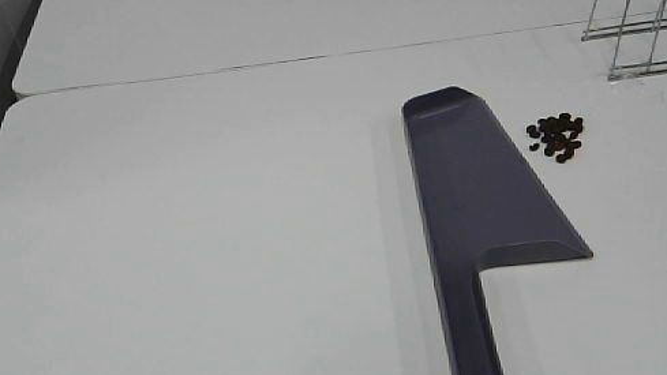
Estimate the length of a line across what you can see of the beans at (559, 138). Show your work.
Actual span ≈ 3.8 cm
Edges: (531, 138), (577, 138)
Apparent span = 577 - 531 = 46 px
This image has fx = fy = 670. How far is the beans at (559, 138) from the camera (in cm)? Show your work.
Distance = focal length × actual span / apparent span = 670 × 3.8 / 46 = 55.3 cm
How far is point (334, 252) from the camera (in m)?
0.497
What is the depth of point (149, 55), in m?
0.706
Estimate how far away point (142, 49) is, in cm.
71.4
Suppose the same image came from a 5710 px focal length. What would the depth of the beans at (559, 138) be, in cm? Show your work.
Distance = focal length × actual span / apparent span = 5710 × 3.8 / 46 = 471.7 cm
